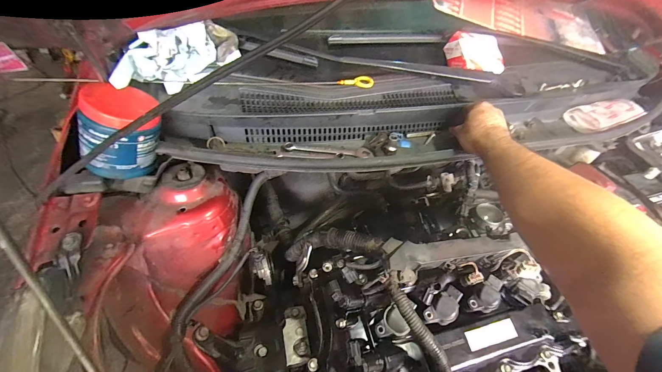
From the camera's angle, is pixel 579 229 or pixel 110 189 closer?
pixel 579 229

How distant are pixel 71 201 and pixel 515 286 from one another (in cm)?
70.0

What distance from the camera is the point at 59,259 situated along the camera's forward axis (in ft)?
1.152

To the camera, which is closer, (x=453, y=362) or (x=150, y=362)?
(x=453, y=362)

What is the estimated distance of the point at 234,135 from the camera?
49.5 centimetres

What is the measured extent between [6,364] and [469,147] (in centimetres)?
63.3

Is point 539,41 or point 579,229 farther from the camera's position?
point 539,41

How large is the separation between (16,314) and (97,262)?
0.286 ft

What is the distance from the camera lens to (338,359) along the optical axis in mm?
407

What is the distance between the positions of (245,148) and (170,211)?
0.163 m

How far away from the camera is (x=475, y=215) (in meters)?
0.668

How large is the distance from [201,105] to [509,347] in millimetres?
637

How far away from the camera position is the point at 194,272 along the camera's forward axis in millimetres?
527

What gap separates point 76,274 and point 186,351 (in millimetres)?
196

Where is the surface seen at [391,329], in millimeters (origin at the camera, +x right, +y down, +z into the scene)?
(88, 211, 418)

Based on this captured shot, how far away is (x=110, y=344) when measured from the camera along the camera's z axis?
44.1 cm

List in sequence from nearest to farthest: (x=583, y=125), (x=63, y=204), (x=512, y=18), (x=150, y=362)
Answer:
1. (x=63, y=204)
2. (x=150, y=362)
3. (x=583, y=125)
4. (x=512, y=18)

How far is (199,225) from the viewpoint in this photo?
48.5 cm

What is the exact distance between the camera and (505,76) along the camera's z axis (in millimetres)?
646

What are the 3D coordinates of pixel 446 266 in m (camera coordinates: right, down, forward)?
(0.183, 0.128, 0.452)

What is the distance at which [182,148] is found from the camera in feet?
1.430

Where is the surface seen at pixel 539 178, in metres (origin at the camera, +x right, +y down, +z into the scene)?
(0.230, -0.009, 0.315)

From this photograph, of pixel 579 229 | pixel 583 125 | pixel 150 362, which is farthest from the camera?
pixel 583 125
